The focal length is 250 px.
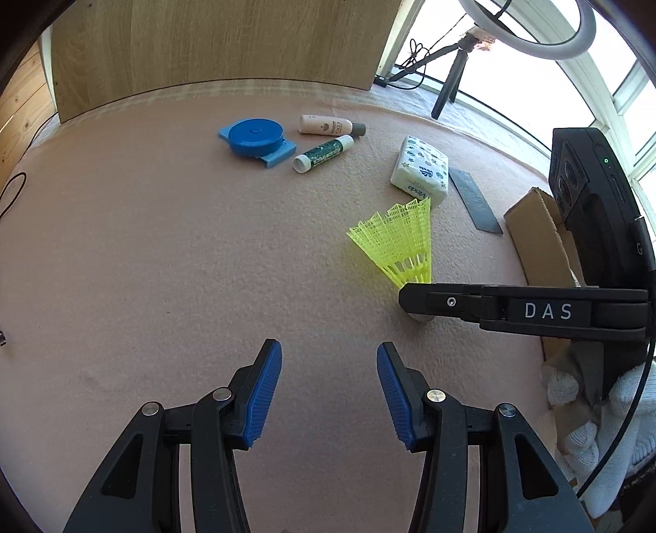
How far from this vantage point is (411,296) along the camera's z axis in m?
0.150

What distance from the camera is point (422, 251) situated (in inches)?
6.41

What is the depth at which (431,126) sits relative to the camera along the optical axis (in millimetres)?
315

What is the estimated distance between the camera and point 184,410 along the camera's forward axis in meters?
0.068

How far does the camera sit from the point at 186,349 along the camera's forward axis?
130mm

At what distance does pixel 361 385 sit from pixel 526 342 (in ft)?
0.623

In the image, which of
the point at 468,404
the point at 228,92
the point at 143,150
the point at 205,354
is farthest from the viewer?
the point at 228,92

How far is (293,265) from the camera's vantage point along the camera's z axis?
0.554 ft

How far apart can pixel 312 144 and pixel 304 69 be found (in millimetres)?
184

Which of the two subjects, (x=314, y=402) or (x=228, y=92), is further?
(x=228, y=92)

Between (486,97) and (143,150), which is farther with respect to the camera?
(486,97)

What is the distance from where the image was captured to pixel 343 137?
21.8cm

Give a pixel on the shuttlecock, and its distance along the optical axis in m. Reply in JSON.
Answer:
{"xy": [398, 242], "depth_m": 0.164}

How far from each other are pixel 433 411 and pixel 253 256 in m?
0.140

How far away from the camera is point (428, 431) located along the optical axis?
0.062m

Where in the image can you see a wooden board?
[222, 45]

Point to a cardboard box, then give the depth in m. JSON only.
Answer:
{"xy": [537, 242], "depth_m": 0.211}

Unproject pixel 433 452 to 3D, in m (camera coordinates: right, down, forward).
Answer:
(0.027, 0.045, 0.051)

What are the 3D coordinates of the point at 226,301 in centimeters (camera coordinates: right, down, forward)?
(-6.4, 1.3, 14.8)

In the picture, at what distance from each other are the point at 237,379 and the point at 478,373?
18.2 cm
